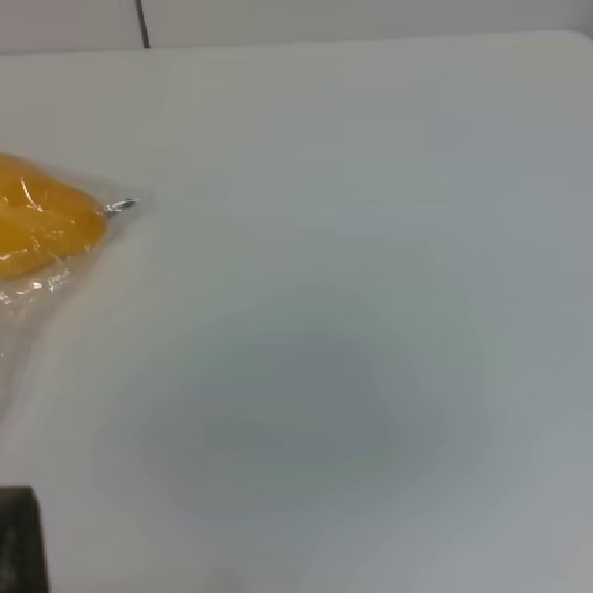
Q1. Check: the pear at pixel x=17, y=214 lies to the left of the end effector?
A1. yes

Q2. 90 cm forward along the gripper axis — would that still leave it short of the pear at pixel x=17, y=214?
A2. no

